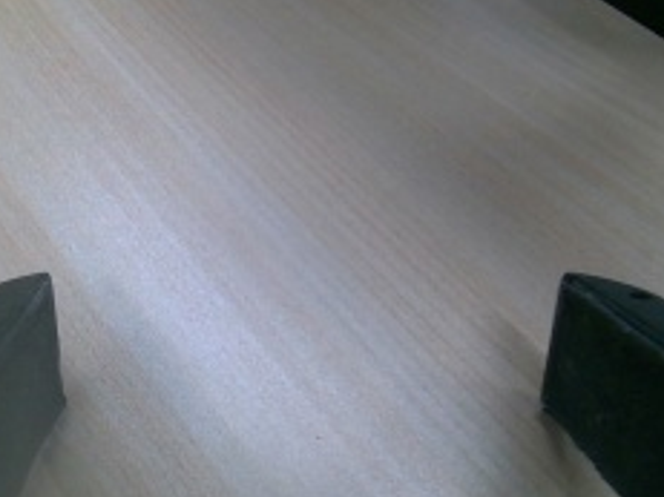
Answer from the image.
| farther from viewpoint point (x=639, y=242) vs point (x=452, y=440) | point (x=639, y=242) |
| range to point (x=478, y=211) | 125 mm |
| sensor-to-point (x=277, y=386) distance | 102 mm |
